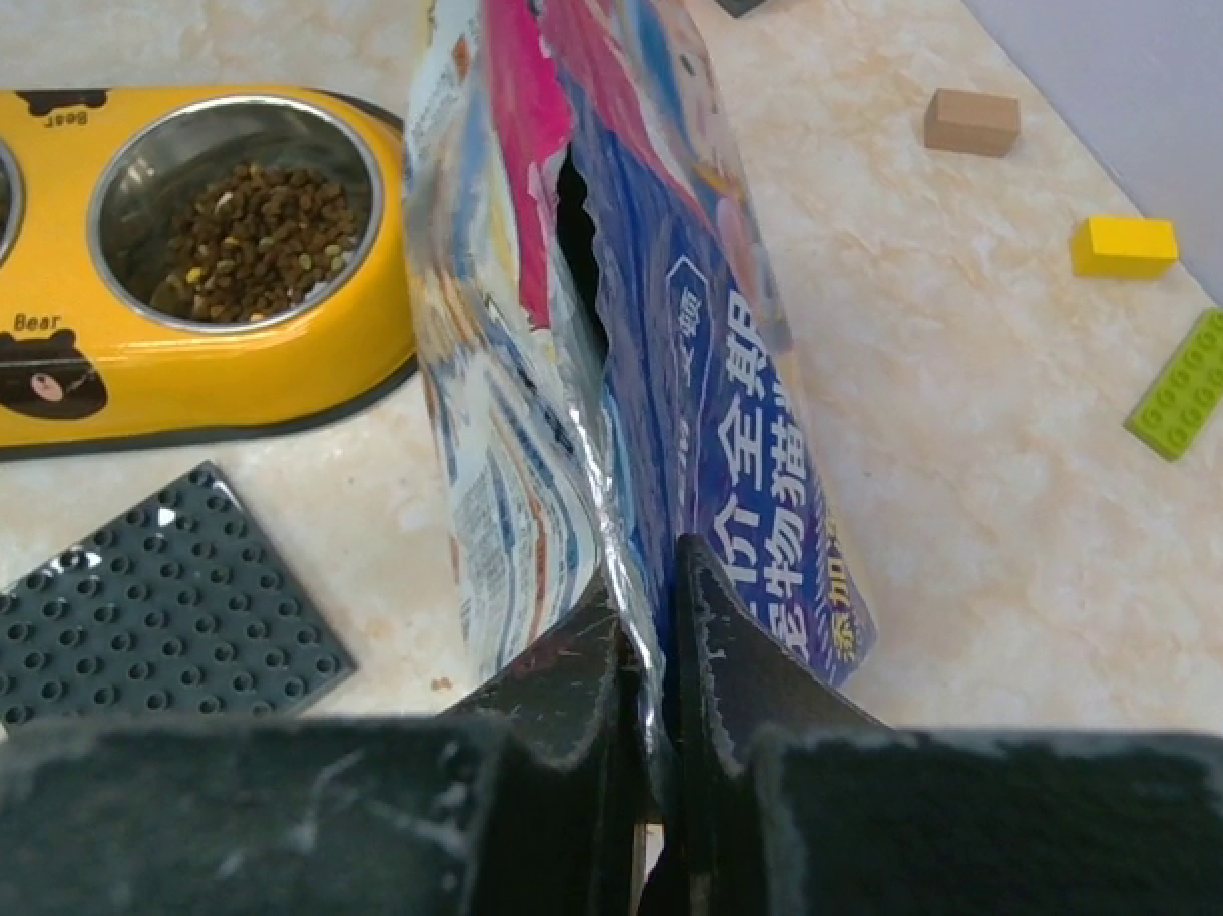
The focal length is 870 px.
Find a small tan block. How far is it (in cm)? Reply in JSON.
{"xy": [969, 119], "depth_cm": 50.9}
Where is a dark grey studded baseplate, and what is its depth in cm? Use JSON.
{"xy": [161, 624], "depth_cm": 38.7}
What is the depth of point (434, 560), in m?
0.42
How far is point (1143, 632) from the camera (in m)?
0.43
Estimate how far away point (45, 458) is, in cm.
42.1
